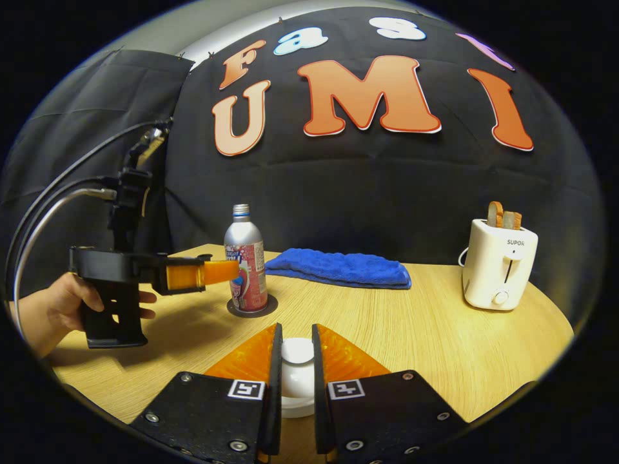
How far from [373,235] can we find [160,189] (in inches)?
42.66

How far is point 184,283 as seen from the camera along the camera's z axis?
17.5 centimetres

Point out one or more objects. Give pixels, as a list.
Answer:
- toaster [498,273]

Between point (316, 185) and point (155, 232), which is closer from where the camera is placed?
point (316, 185)

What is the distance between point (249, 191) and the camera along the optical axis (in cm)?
68.4

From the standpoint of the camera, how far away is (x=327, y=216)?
1.927 feet

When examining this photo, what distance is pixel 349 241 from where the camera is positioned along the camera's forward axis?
57.9 cm

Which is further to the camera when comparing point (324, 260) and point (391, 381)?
point (324, 260)

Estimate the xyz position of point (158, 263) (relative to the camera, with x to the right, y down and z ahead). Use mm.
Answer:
(-140, 32, 152)

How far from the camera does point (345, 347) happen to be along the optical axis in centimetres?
10.7

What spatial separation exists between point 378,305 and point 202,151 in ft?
3.051

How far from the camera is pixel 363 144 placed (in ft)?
1.591

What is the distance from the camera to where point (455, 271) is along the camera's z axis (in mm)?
438

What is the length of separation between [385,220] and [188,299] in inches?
20.44

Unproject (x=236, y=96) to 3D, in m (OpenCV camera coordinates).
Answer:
(-0.289, -0.643, 0.640)

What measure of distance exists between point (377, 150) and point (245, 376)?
0.551m

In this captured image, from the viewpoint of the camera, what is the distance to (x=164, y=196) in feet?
3.032

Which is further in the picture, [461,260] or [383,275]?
[461,260]
